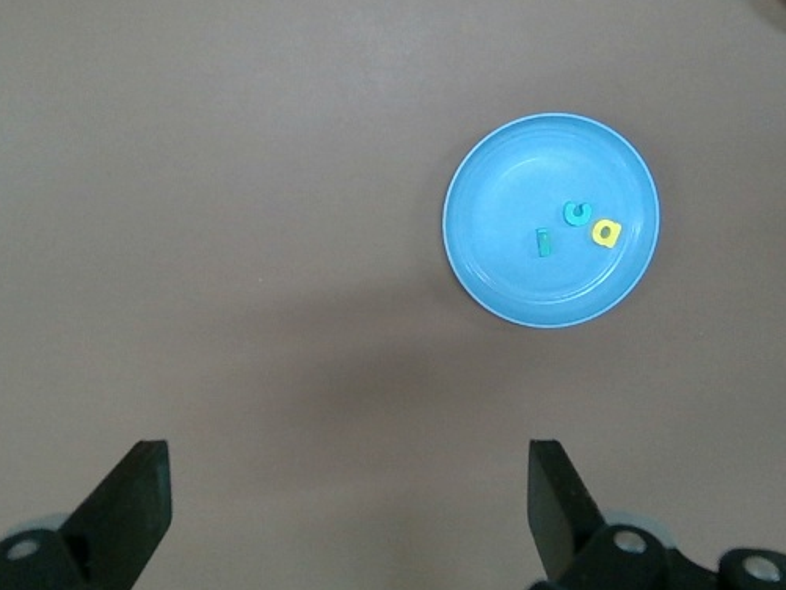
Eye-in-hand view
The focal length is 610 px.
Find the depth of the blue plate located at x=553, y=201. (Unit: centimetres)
56.9 centimetres, roughly.
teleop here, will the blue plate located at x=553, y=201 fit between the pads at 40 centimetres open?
Yes
